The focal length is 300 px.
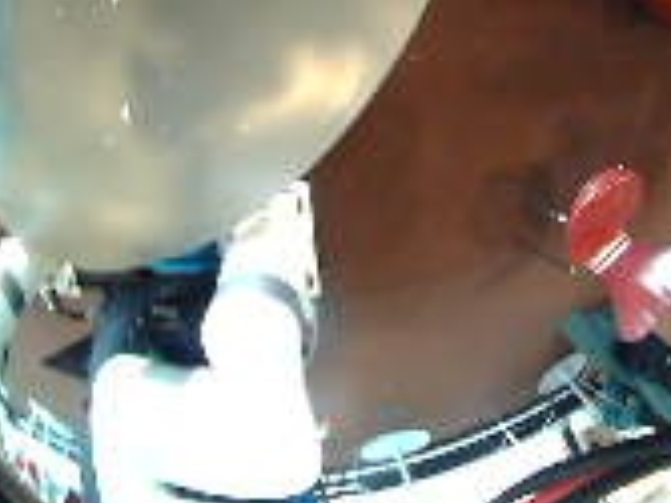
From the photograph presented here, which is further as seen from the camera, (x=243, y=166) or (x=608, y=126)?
(x=608, y=126)

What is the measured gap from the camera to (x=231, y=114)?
290 millimetres

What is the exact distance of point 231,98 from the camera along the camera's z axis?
28.1 centimetres

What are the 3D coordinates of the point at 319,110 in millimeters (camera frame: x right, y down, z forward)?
(-22, -139, 291)

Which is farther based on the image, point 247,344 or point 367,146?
point 367,146

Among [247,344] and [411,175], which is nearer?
[247,344]

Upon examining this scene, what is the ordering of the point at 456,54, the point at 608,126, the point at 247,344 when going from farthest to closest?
the point at 608,126 → the point at 456,54 → the point at 247,344

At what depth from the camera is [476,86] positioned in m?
0.929

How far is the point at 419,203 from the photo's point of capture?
3.958 ft

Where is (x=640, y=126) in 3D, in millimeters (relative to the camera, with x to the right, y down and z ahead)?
(1688, -612, 1005)

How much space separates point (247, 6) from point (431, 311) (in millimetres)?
1564

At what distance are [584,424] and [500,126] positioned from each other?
3.275 m

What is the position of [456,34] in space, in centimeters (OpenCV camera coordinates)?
(38.6, -76.0, 81.9)

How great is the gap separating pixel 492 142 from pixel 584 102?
21.87 inches

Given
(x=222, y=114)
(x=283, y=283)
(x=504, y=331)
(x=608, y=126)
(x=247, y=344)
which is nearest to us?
(x=247, y=344)

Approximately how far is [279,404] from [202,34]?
1.039 ft

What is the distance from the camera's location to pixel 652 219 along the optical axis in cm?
140.3

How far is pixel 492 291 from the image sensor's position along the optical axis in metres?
1.545

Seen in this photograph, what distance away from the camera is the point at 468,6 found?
0.755 m

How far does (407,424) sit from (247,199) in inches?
97.92

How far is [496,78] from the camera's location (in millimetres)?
906

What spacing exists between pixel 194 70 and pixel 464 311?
166.5cm

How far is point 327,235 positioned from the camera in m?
1.273
